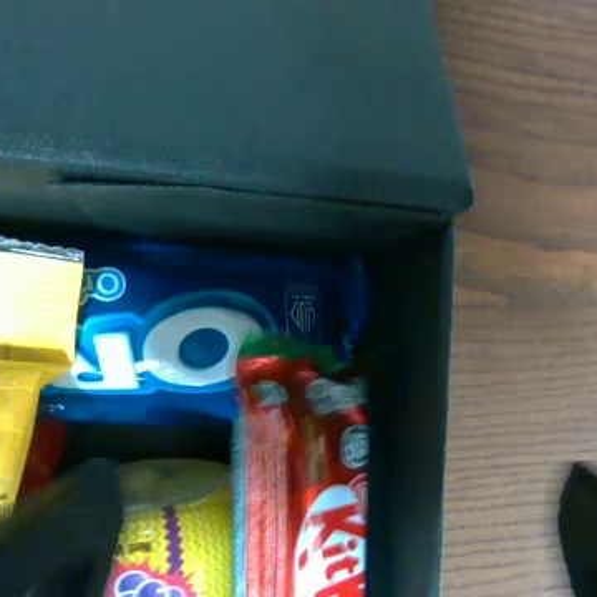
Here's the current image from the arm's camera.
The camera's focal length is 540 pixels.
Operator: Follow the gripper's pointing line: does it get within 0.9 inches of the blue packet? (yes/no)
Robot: no
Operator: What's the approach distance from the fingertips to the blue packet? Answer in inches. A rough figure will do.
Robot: 2
